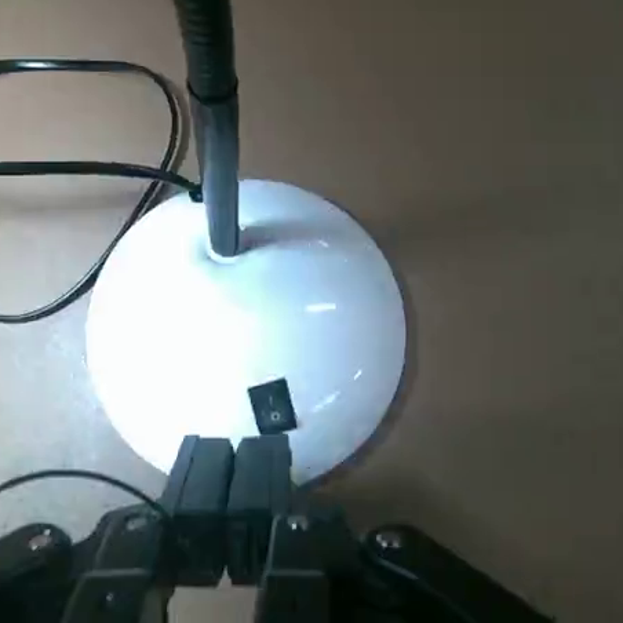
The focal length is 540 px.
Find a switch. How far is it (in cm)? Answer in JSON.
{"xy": [269, 405], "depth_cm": 20.2}
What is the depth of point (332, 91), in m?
0.272
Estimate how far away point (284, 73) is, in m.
0.273
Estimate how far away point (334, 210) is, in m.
0.247
